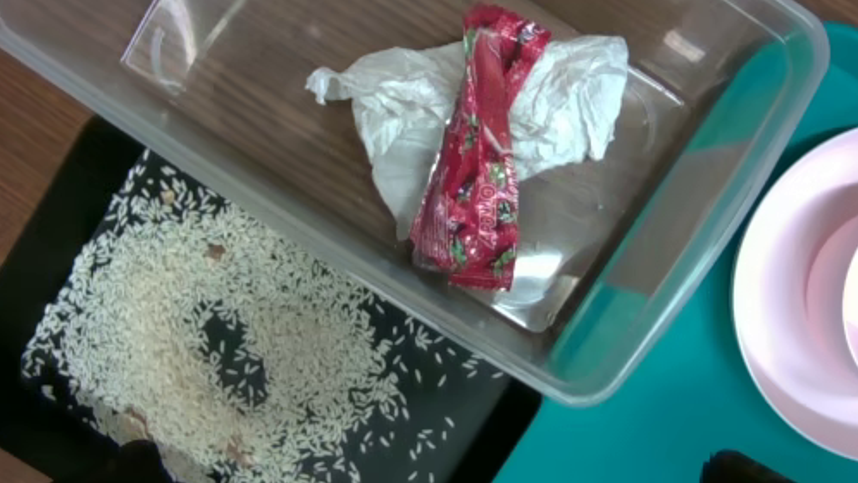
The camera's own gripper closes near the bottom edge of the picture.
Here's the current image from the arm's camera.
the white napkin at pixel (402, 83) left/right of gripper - left
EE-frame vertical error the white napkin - 3.8 cm up
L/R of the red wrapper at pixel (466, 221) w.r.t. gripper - right
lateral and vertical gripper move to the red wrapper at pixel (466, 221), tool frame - 1.4 cm right and 2.3 cm down
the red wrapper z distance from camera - 26.8 cm
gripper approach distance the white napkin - 20.2 cm
